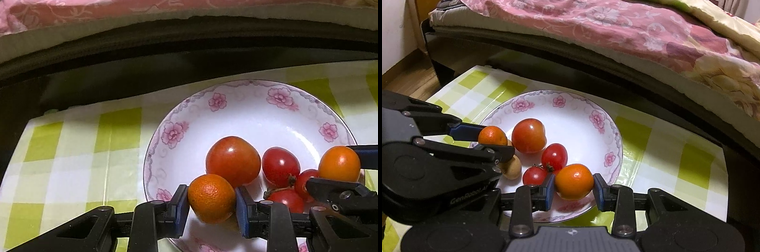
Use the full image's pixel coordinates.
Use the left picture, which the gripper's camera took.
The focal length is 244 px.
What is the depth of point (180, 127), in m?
0.221
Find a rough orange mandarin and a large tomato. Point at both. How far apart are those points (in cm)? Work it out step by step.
Rough orange mandarin: pixel (211, 203), depth: about 13.2 cm
Large tomato: pixel (233, 160), depth: about 17.5 cm
Difference across the image: about 2.5 cm
Depth difference = 17.5 - 13.2 = 4.3 cm
Distance = sqrt(difference across the image^2 + depth difference^2) = sqrt(2.5^2 + 4.3^2) = 5.0 cm
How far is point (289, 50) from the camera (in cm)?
24.8
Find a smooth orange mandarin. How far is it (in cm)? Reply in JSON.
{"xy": [339, 164], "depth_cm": 15.0}
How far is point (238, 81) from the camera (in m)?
0.238
